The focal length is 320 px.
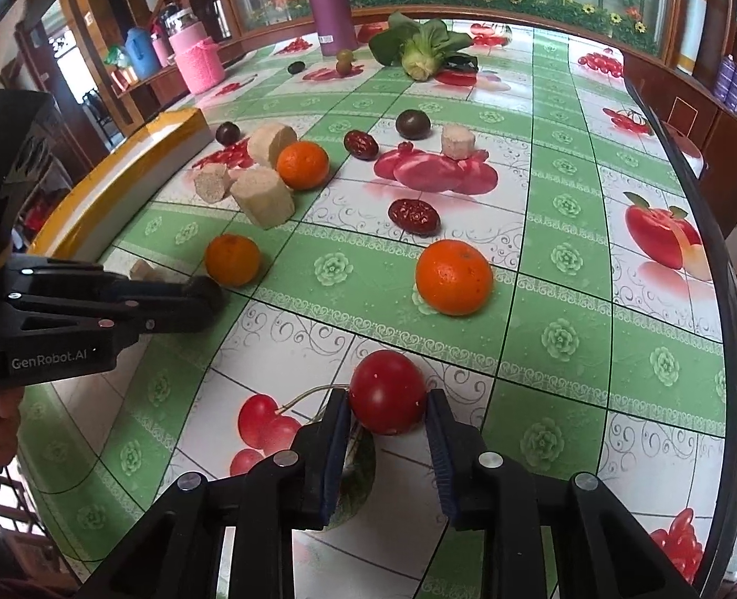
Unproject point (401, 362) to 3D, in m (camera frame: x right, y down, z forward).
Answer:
(0.012, 0.023, 0.116)

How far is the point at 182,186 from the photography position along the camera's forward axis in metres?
0.263

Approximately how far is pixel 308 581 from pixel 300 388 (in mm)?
90

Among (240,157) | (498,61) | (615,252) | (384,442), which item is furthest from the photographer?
(498,61)

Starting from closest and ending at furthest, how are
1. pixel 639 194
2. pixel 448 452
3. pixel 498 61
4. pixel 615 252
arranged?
pixel 448 452 → pixel 615 252 → pixel 639 194 → pixel 498 61

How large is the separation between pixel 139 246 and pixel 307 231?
165mm

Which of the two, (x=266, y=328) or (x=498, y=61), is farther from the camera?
(x=498, y=61)

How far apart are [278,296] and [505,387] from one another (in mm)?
124

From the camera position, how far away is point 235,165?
25.9cm

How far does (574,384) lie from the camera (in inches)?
4.78

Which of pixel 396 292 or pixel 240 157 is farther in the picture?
pixel 240 157

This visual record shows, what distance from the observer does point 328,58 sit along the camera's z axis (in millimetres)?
419

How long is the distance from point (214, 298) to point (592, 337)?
20.2 cm

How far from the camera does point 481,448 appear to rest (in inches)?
3.14

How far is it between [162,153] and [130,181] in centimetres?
4.3

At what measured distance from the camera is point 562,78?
0.995 feet

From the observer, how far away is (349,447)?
12.5 centimetres

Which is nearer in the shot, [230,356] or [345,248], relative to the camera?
[230,356]

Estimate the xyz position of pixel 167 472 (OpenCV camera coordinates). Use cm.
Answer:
(-10.7, 8.8, 12.7)

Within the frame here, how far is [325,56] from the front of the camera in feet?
1.413

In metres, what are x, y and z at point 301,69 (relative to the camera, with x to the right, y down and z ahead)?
(-0.104, -0.346, 0.388)

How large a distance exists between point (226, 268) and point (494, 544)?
17.0cm

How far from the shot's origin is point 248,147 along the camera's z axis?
0.744 ft
